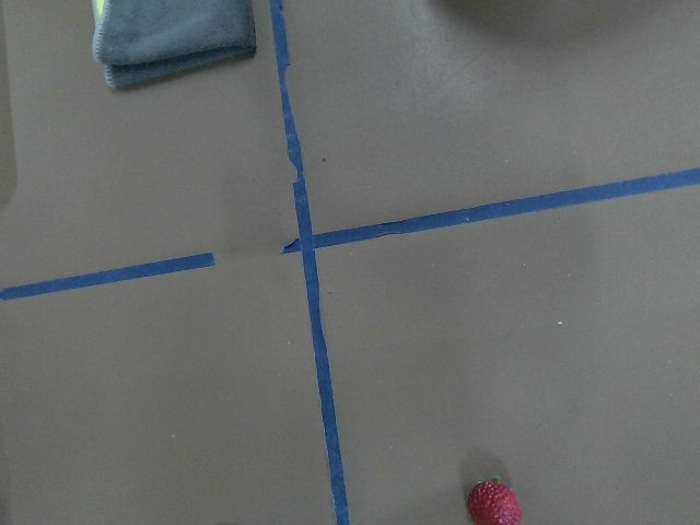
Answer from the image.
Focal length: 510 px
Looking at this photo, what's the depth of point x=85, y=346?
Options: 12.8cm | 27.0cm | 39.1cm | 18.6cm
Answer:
39.1cm
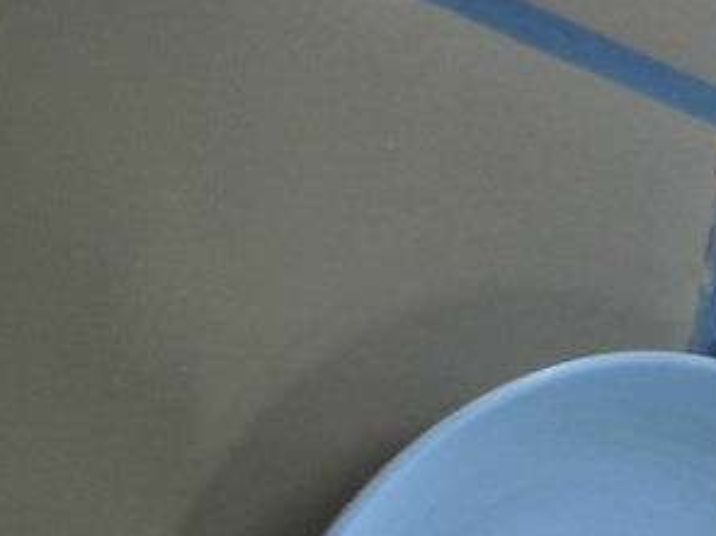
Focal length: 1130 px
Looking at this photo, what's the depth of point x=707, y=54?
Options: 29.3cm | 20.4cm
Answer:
29.3cm
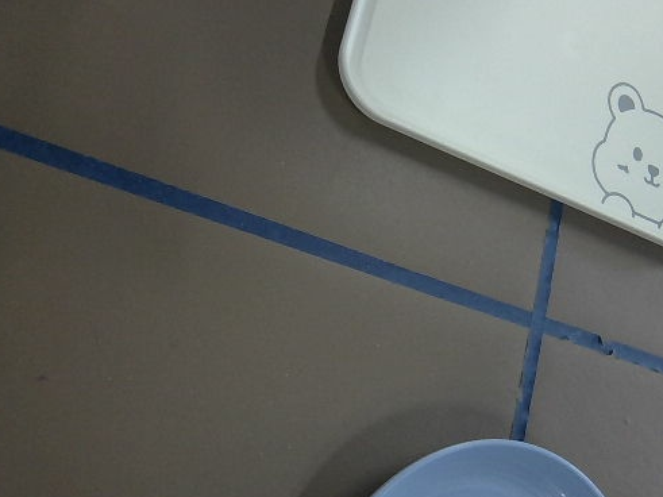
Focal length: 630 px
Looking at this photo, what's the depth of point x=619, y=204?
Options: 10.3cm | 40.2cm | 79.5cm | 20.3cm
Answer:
40.2cm
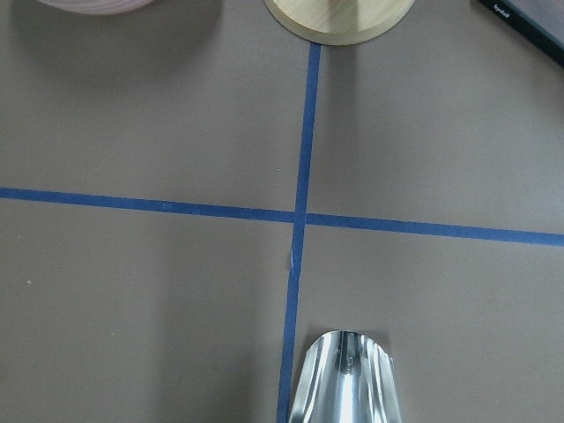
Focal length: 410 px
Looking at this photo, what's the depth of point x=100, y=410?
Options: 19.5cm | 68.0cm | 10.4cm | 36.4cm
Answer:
36.4cm
